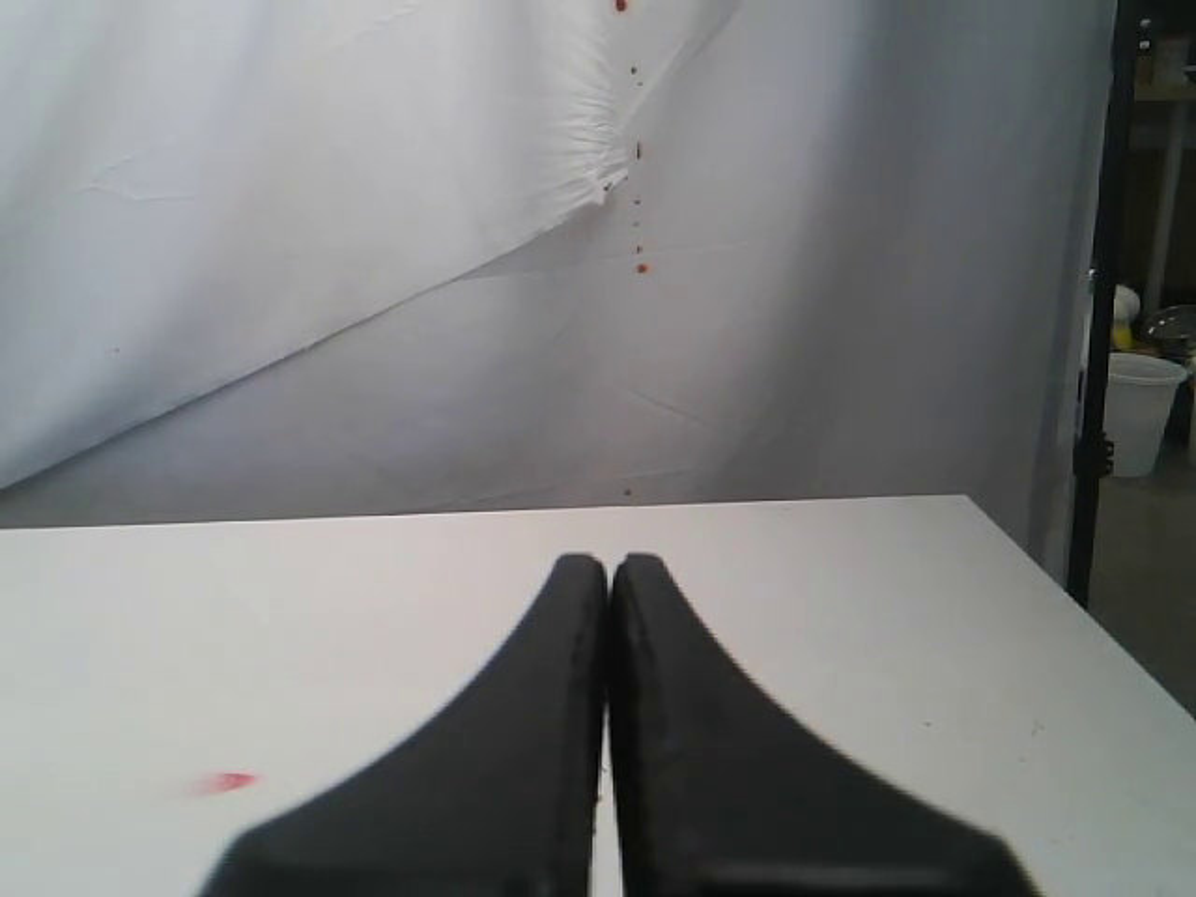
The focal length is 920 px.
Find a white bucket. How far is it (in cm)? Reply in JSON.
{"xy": [1144, 382], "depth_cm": 239.3}
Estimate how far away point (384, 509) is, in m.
1.004
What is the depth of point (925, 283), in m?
0.962
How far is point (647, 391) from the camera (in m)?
0.982
